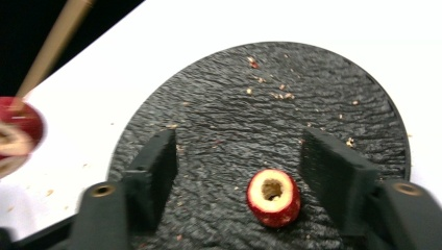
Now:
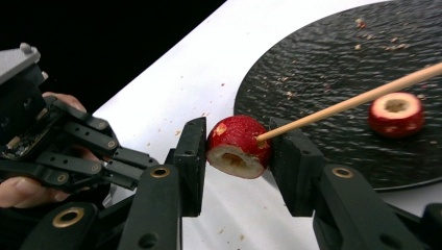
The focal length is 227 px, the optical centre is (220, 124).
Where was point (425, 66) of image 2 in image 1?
[308, 124]
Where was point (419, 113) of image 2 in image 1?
[292, 203]
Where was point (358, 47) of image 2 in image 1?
[249, 91]
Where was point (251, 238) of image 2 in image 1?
out of view
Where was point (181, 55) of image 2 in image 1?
[75, 73]
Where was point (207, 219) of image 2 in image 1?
out of view
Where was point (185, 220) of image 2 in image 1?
out of view
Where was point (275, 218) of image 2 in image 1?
out of view
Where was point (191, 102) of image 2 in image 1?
[74, 144]
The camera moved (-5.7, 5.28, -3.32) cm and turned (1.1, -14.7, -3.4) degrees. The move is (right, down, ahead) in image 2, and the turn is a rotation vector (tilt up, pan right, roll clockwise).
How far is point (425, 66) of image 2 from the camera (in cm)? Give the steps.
Match in image 1: (308, 124)
Lens distortion: small
With the camera's turn undone = (308, 124) rotated by (-1.1, 14.7, 3.4) degrees = (384, 137)
Disparity in y = 137 - 66 = 71 px
Pixels from centre = 137 - 124 = 13 px
Depth = (focal length * move down - pixels from centre * move ahead) / disparity = (227 * 5.28 - 13 * (-3.32)) / 71 = (1198.56 - (-43.16)) / 71 = 1241.72 / 71 = 17.5 cm
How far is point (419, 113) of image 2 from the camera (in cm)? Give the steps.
Match in image 1: (292, 203)
Lens distortion: small
With the camera's turn undone = (292, 203) rotated by (-1.1, 14.7, 3.4) degrees = (358, 225)
Disparity in y = 225 - 113 = 112 px
Pixels from centre = 225 - 124 = 101 px
Depth = (focal length * move down - pixels from centre * move ahead) / disparity = (227 * 5.28 - 101 * (-3.32)) / 112 = (1198.56 - (-335.32)) / 112 = 1533.88 / 112 = 13.7 cm
